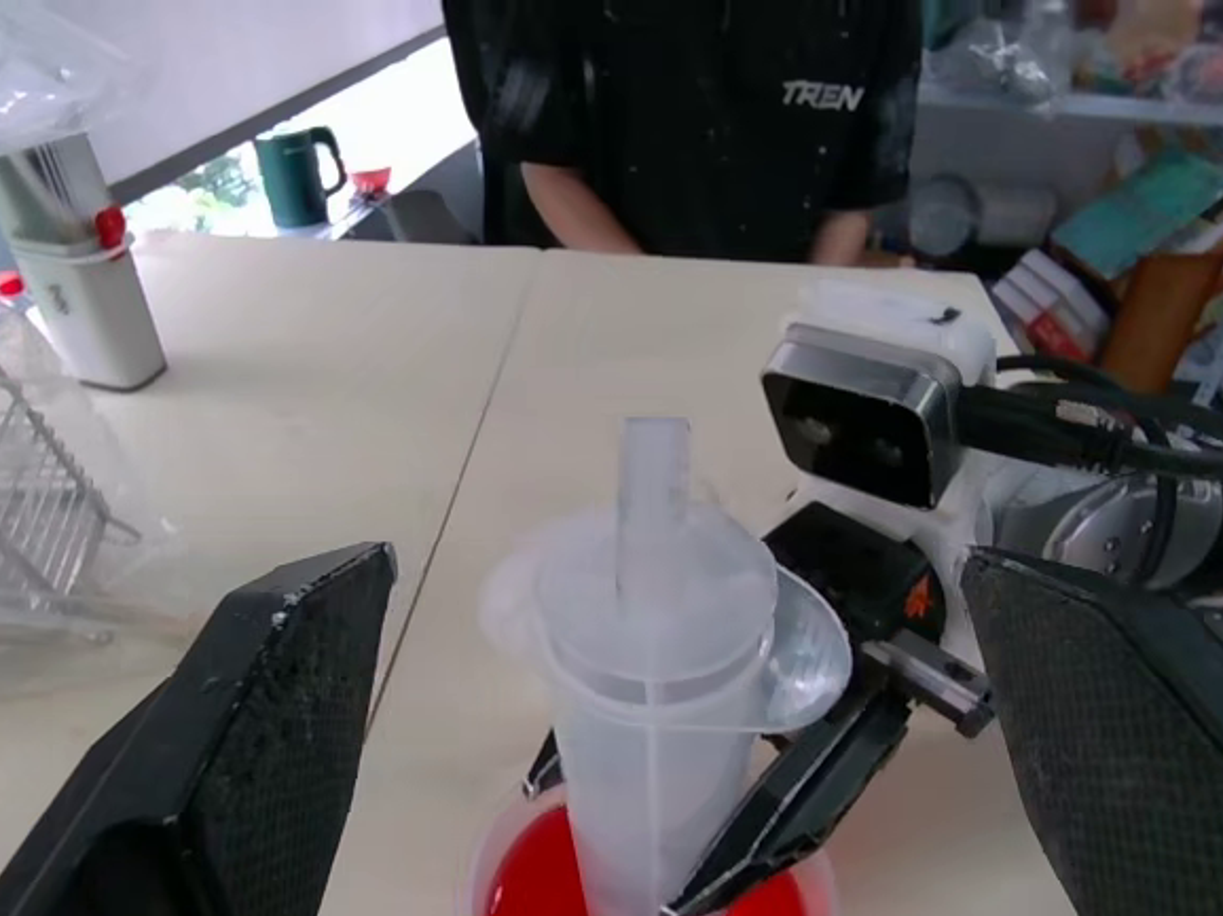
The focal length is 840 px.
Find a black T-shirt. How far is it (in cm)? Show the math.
Pixel: (728, 121)
Opposite edges: (483, 130), (913, 130)
Size in pixels = 913 - 483 = 430 px
Real size: about 45.9 cm
Depth = focal length * real size / size in pixels = 840 * 45.9 / 430 = 89.7 cm
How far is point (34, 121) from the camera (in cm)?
29.5
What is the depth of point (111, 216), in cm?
50.2
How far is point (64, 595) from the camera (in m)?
0.360
